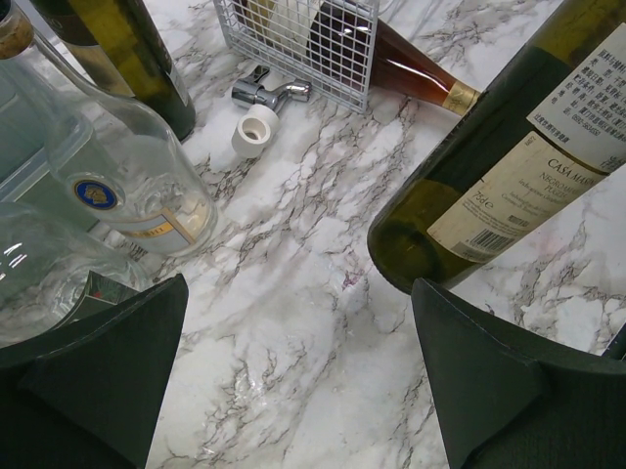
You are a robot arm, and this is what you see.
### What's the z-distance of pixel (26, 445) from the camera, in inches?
Approximately 2.7 inches

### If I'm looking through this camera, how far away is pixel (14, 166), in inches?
Approximately 11.7 inches

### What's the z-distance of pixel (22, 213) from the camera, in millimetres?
Approximately 252 millimetres

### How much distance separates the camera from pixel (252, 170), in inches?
Approximately 16.6 inches

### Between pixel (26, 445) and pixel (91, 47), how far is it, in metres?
Approximately 0.324 metres

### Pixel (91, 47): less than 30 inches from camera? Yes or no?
Yes

